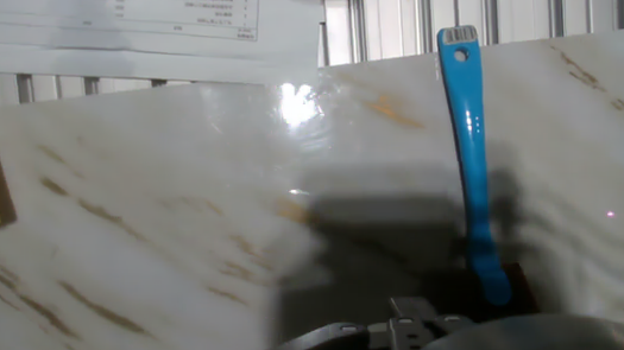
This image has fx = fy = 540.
Question: What distance is the point at (563, 293) from the camera at?
Answer: 37.7 centimeters.

Question: Tell me the distance from the camera to the point at (253, 337).
Answer: 37.7 centimeters.

Question: Need depth of the point at (592, 217) from the camera.
Answer: 37.4 centimeters.

Question: How far away does the point at (491, 14) sit from the point where this was shot?
Answer: 36.7 centimeters.

Question: How distant is the point at (304, 68) from the point at (432, 173)?
Answer: 11.4 centimeters.

Question: Could you estimate how far the point at (304, 68) is from the camera?
Answer: 36.6 centimeters.

Question: Measure the straight-line distance from the point at (491, 14) to the point at (592, 217).
Answer: 15.7 centimeters.

